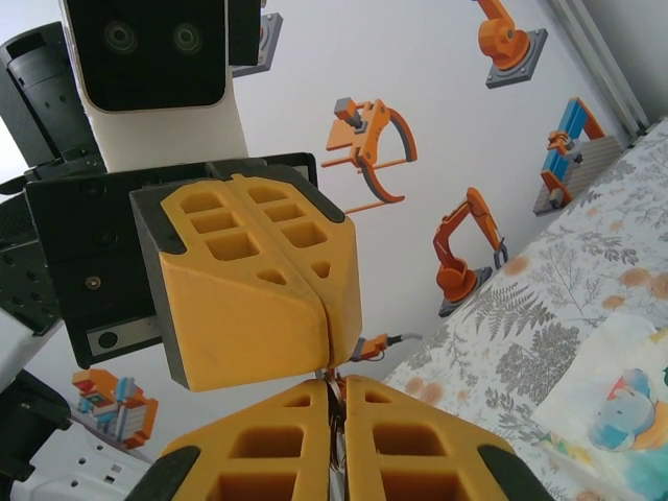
- What's the camera depth reading for point (390, 427)? (in centimetres)
- 7.2 cm.
- How far does point (19, 65) lie from the point of view of this shot? (in centimetres)
- 17.9 cm.
- Depth to point (627, 293), please. (in centimetres)
- 46.0 cm.
- Compare point (648, 414) with point (420, 109): which one is closer to the camera?
- Point (648, 414).
- I want to know how far point (326, 119) is from the camera. (in centimetres)
- 62.9 cm.
- Find the depth of point (389, 291). (in centimetres)
- 71.5 cm.
